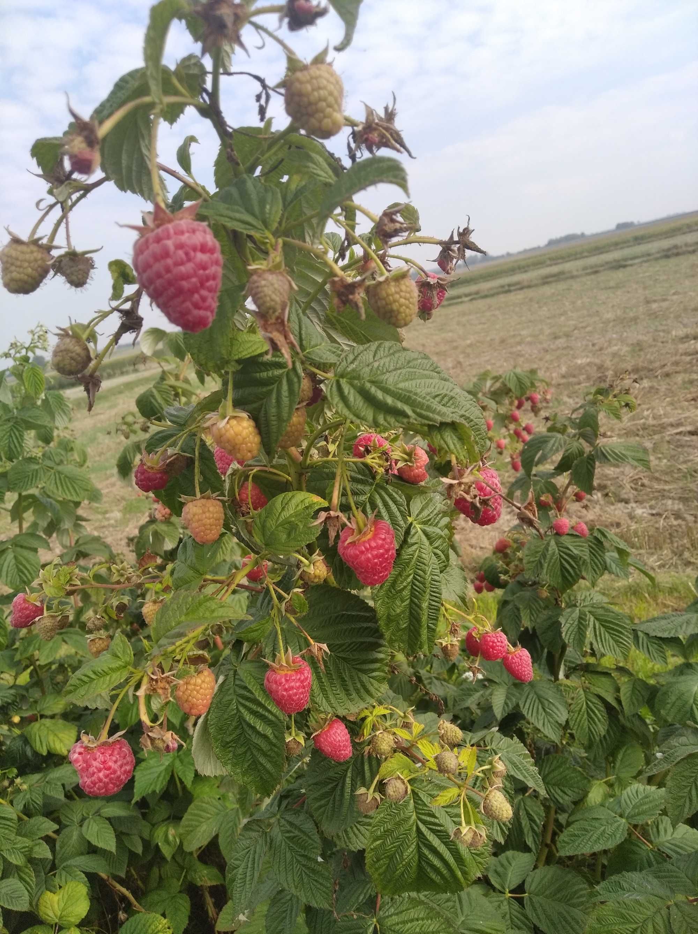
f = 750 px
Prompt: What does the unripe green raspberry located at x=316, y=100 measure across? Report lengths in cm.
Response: 1.5cm

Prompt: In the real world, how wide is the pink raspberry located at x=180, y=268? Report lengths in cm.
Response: 2.1cm

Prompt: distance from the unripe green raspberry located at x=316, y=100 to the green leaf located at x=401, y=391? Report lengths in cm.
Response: 7.9cm

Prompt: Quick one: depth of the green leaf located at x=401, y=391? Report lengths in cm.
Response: 21.1cm

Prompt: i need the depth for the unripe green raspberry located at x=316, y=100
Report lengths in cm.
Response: 19.2cm

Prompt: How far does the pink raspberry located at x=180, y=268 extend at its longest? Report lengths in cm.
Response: 3.2cm

